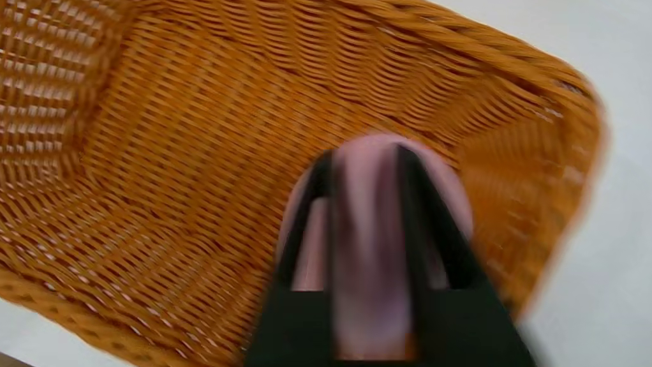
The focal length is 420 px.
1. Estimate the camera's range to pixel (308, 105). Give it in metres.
0.275 m
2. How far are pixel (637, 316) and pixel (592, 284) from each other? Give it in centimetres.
4.5 cm
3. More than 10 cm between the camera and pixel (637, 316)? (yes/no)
yes
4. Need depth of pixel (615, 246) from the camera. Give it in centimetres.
32.0 cm
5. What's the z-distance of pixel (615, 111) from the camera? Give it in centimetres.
32.2 cm
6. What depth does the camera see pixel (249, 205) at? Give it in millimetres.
269 mm
